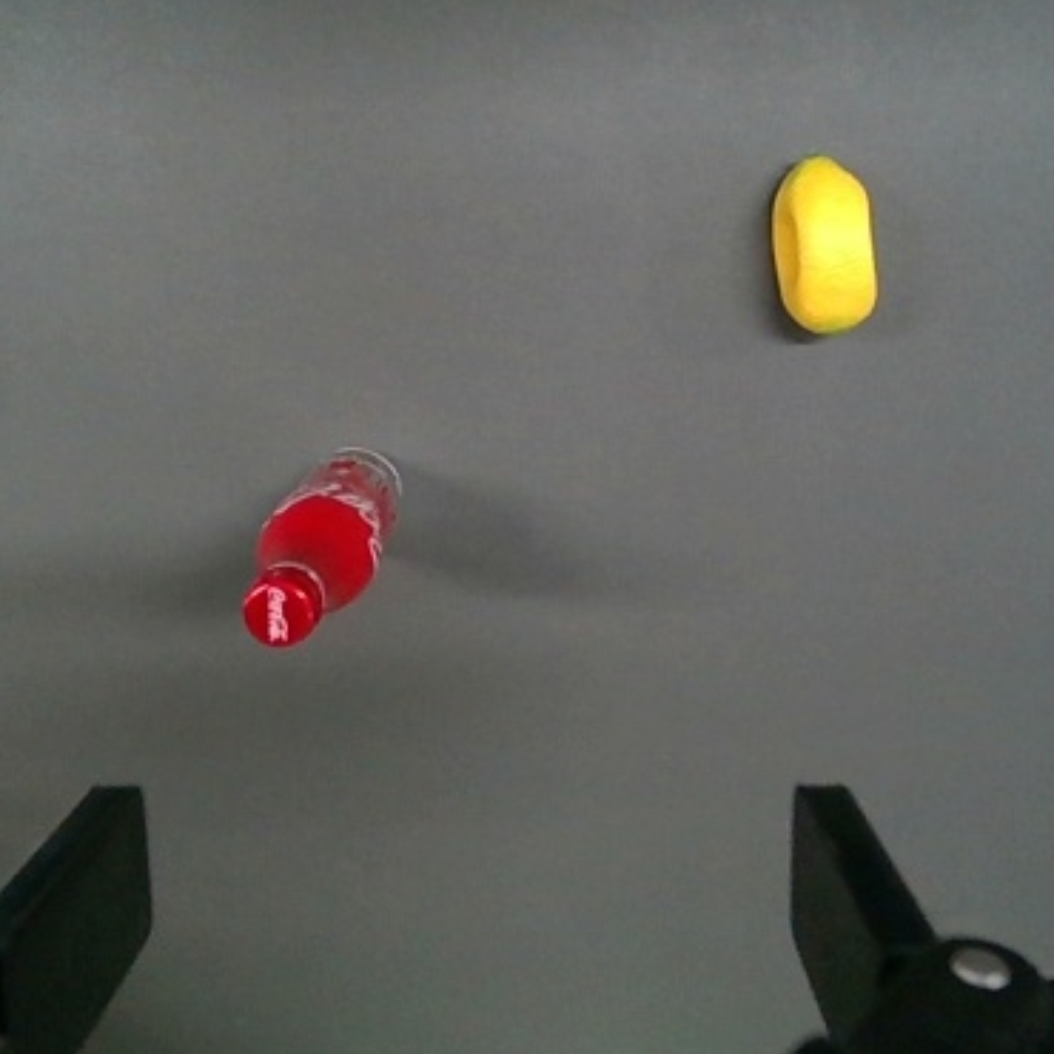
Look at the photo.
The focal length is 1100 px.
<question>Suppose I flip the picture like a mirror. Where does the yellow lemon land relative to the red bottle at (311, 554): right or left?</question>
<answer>left</answer>
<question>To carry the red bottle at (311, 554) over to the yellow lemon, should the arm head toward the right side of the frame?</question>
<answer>yes</answer>
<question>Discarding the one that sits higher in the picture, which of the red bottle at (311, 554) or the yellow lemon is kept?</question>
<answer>the red bottle</answer>
